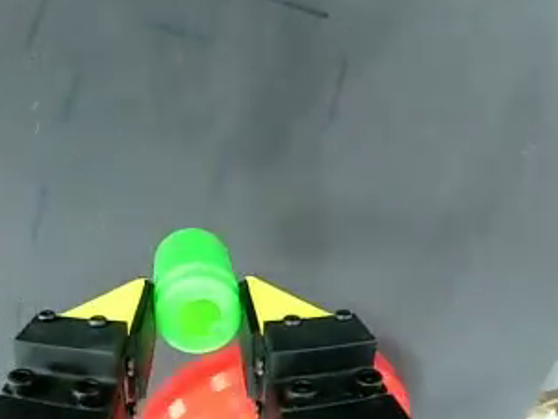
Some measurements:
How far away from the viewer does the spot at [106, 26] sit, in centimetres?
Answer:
16.5 cm
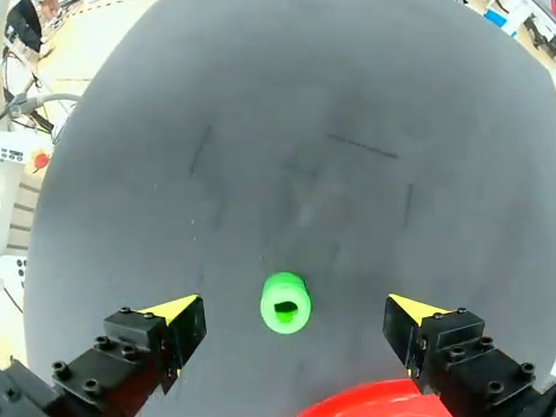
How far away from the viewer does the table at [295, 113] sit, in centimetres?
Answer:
18.1 cm
